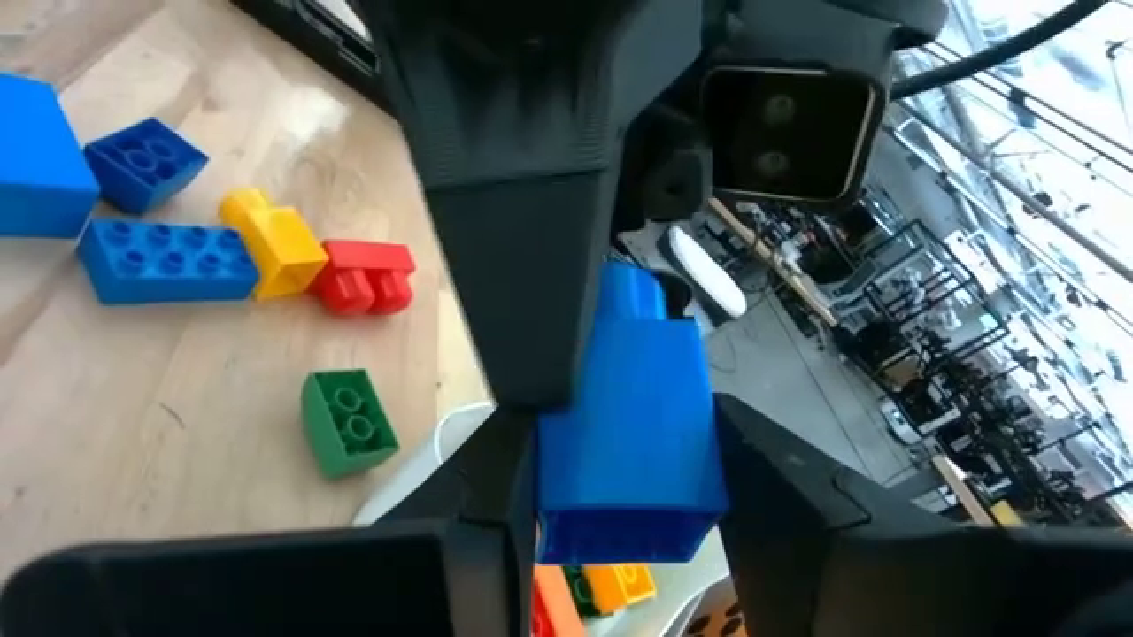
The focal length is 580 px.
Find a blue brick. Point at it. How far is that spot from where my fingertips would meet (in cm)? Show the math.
Where the fingertips would meet: at (626, 419), depth ≈ 10.9 cm
Blue brick: at (154, 262), depth ≈ 25.1 cm
Ahead = object depth − fingertip depth = 25.1 − 10.9 = 14.2 cm
Right of the fingertips ≈ -19.4 cm
Down from the fingertips ≈ -4.5 cm
Straight-line distance = √(ahead² + right² + down²) = √(14.2² + (-19.4)² + (-4.5)²) = 24.5 cm
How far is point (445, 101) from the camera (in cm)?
9.2
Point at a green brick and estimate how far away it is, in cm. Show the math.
Position in the image: (351, 439)
Opposite edges: (321, 373), (365, 469)
Size in pixels = √((365 − 321)² + (469 − 373)²) = 106 px
Real size ≈ 5.2 cm
Distance from the camera = focal length × real size / size in pixels = 580 × 5.2 / 106 = 28.5 cm
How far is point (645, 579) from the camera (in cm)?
32.2
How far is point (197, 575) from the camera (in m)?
0.035
